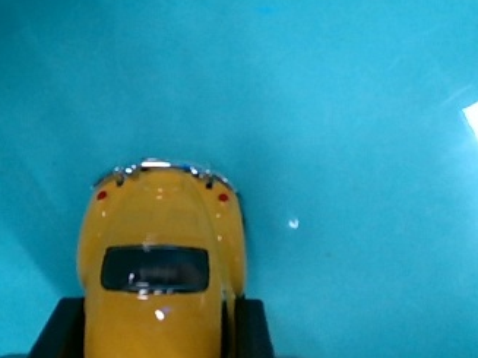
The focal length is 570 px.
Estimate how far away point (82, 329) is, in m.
0.15
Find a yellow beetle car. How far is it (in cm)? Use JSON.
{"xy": [162, 240], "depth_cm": 14.6}
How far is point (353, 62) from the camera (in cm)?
14.8
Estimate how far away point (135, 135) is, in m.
0.16
